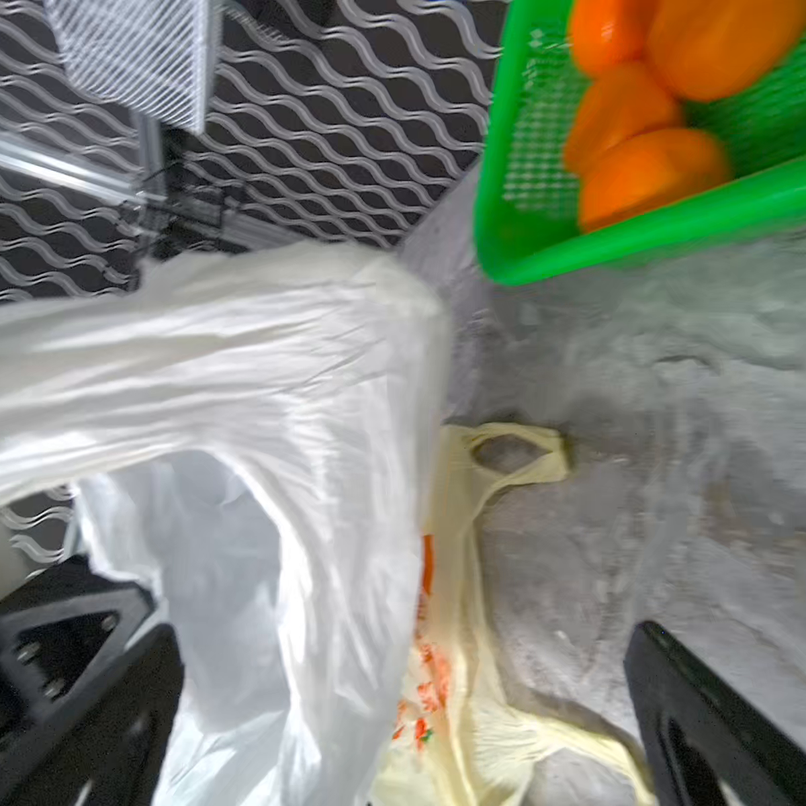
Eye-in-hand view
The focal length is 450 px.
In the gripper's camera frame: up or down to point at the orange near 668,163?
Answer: Up
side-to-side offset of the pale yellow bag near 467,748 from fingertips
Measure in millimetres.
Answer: 43 mm to the right
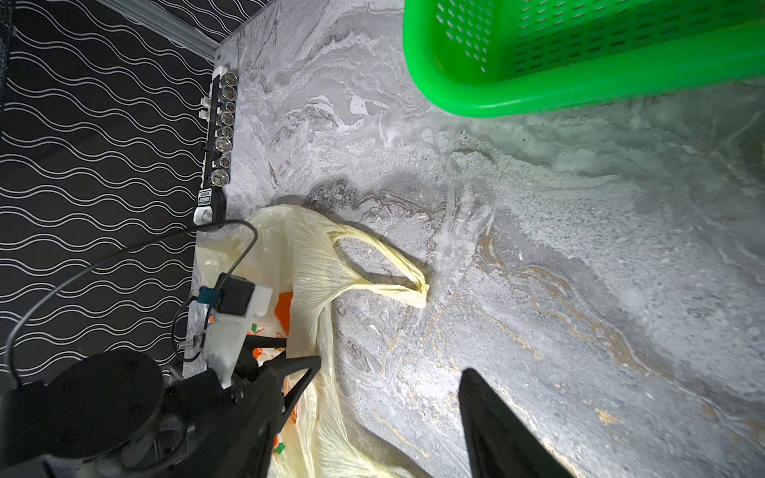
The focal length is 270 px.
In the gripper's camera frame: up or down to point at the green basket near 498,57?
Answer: Up
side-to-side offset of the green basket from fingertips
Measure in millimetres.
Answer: 103 mm to the right
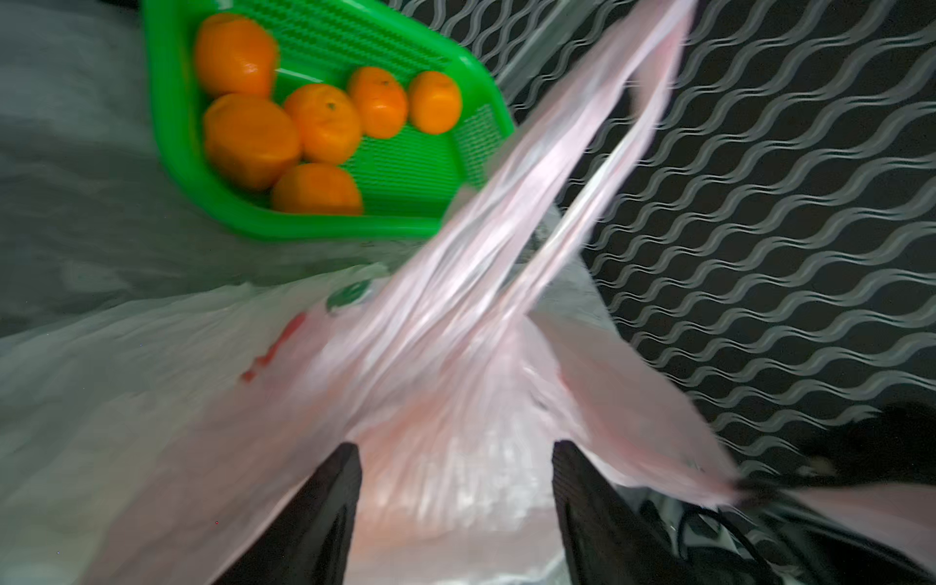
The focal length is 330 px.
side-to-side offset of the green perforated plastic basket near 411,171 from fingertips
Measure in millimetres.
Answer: 69 mm to the left
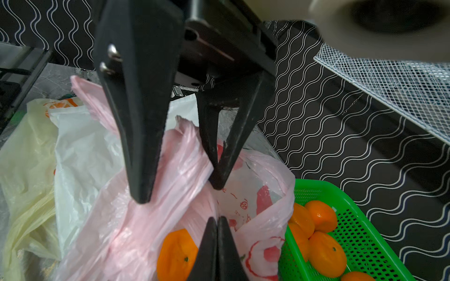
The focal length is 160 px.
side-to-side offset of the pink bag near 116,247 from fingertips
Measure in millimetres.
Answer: 67 mm to the left
